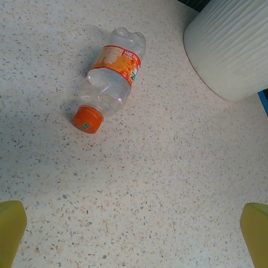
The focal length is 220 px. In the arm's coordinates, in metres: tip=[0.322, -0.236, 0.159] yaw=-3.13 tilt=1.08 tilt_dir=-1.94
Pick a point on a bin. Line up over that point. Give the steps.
Bin: pixel (241, 44)
Where the gripper would land: (43, 231)
Gap right in the image ≈ 0.255 m
Gap up in the image ≈ 0.308 m
Image right, in the arm's axes = (cos(yaw), sin(yaw)) = (cos(-3.13), sin(-3.13)) = (-1.000, -0.012)
Image up, in the arm's axes = (-sin(yaw), cos(yaw)) = (0.012, -1.000)
Move = gap right × image right + gap up × image up = 0.255 × (-1.000, -0.012) + 0.308 × (0.012, -1.000) = (-0.251, -0.311) m
New position = tip + move = (0.322, -0.236) + (-0.251, -0.311) = (0.071, -0.547) m
Length of the move = √((-0.251)² + (-0.311)²) = 0.400 m
Already lined up (within 0.02 m)? 0.400 ≥ 0.02, so no
